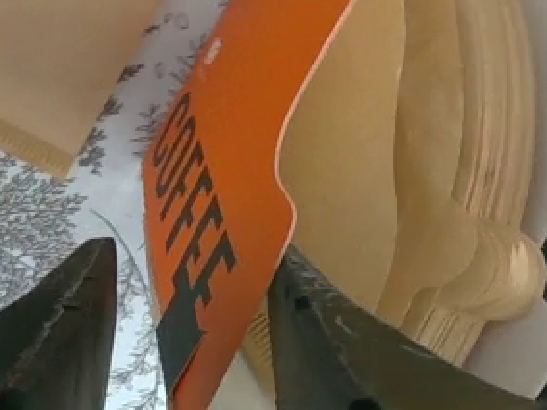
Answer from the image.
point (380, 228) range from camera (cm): 17
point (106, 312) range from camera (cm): 13
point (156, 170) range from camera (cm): 22
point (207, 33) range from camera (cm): 23
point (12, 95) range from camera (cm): 23
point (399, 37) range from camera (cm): 17
